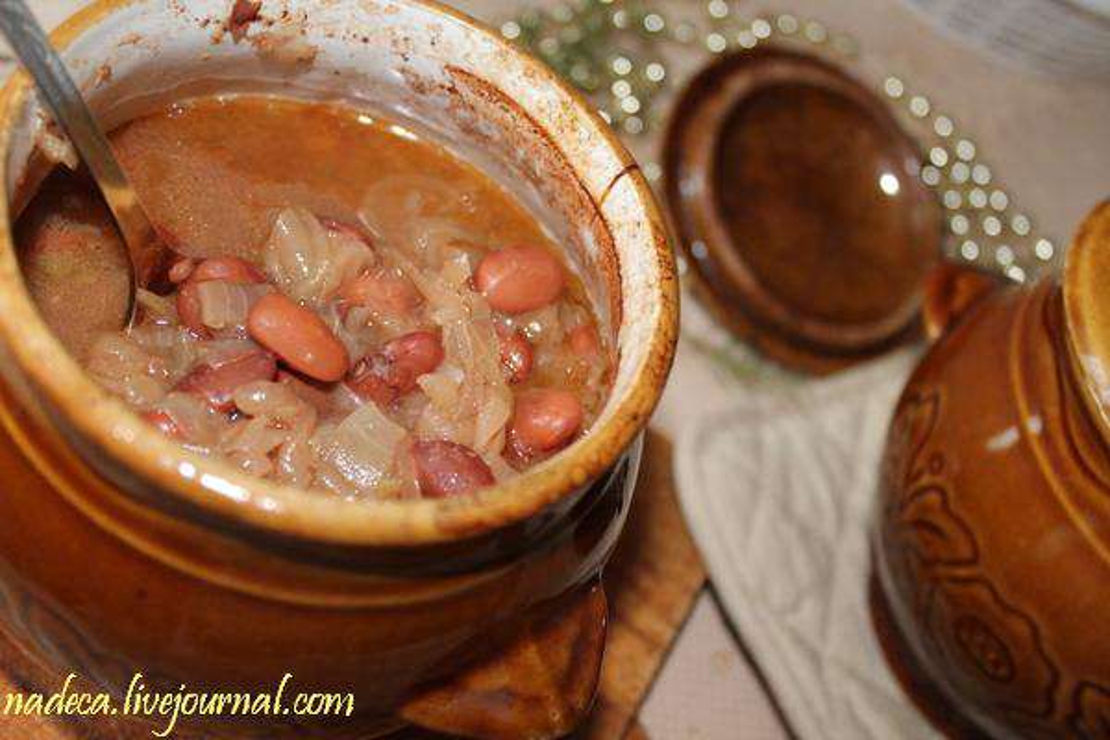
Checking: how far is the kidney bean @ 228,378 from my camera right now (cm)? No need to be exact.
The kidney bean @ 228,378 is at a depth of 32 cm.

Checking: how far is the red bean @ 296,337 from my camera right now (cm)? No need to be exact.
The red bean @ 296,337 is at a depth of 33 cm.

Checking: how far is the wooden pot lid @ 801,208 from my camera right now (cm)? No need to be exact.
The wooden pot lid @ 801,208 is at a depth of 54 cm.

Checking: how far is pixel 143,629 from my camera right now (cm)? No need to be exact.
Pixel 143,629 is at a depth of 30 cm.

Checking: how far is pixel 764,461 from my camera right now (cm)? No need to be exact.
Pixel 764,461 is at a depth of 48 cm.

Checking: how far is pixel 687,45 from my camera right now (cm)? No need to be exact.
Pixel 687,45 is at a depth of 58 cm.

